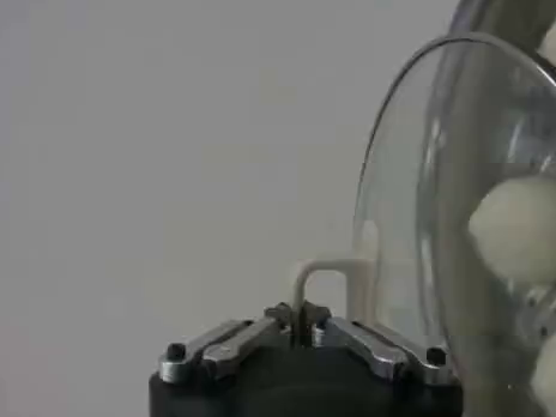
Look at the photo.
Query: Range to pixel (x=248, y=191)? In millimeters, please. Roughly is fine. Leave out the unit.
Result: 508
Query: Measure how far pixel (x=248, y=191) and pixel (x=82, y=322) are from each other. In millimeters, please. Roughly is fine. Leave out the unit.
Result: 285
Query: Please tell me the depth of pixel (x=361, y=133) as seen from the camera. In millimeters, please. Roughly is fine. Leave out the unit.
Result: 502
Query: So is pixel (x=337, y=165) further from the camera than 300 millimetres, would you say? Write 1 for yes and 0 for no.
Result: 1
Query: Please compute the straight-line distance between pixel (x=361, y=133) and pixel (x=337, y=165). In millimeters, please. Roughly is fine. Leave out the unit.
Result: 50
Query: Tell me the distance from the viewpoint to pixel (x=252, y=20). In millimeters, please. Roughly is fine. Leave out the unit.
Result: 493
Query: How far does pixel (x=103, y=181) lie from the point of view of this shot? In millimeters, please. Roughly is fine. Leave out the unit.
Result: 508
